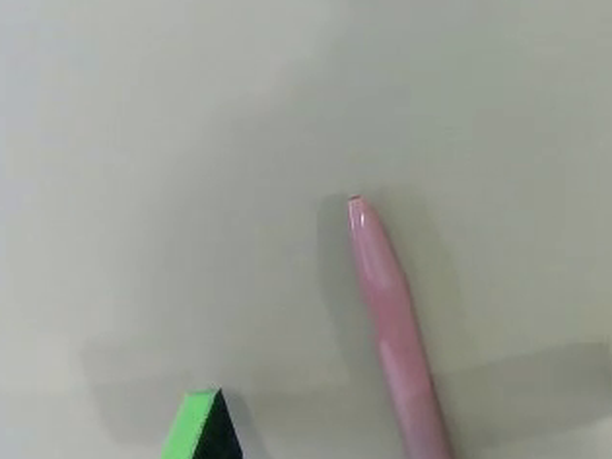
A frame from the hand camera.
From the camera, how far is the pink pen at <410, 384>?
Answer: 14.9 cm
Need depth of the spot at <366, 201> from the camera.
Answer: 13.8 cm
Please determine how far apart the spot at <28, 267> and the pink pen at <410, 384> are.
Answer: 9.4 cm
